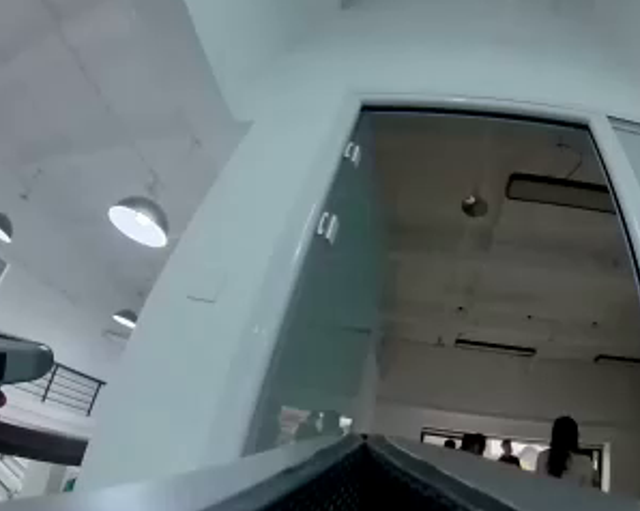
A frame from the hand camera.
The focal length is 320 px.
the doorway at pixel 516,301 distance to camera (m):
4.11
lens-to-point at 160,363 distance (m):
0.72
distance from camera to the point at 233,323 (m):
0.74
